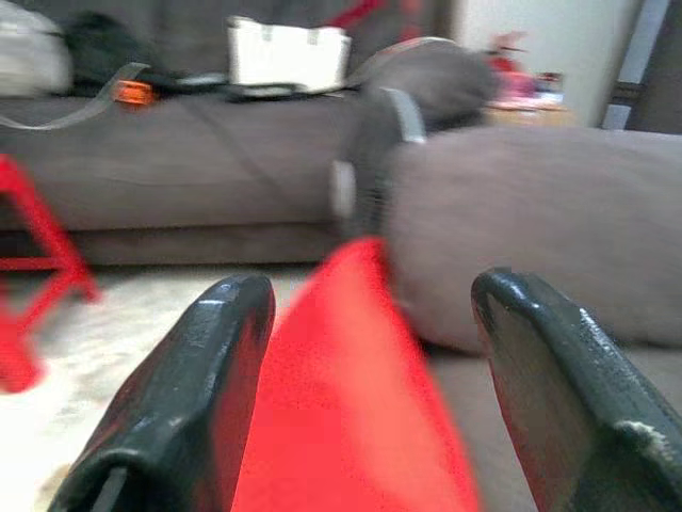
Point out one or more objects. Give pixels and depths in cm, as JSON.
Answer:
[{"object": "pillow", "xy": [342, 394], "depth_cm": 33.7}]

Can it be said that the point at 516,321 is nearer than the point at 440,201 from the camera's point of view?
Yes

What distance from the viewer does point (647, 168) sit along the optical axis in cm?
39.8

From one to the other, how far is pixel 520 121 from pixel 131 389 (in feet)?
3.828

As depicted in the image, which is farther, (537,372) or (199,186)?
(199,186)

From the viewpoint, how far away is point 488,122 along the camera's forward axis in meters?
0.903

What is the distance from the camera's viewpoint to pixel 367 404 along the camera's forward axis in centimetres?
31.7

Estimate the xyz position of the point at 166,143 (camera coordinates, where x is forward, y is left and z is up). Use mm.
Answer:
(943, 381, 234)

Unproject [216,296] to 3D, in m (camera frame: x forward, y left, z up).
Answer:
(0.080, 0.023, -0.008)

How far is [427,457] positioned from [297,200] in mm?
735

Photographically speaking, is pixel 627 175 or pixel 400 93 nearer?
pixel 627 175

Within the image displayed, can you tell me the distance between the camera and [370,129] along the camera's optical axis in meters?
0.739

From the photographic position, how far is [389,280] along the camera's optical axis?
45.7cm

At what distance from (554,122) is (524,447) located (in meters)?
1.170

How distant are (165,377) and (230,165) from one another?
913 mm

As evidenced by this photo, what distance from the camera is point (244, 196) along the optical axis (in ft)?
3.109

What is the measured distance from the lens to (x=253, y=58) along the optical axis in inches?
44.48

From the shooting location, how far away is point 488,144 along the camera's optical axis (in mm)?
432
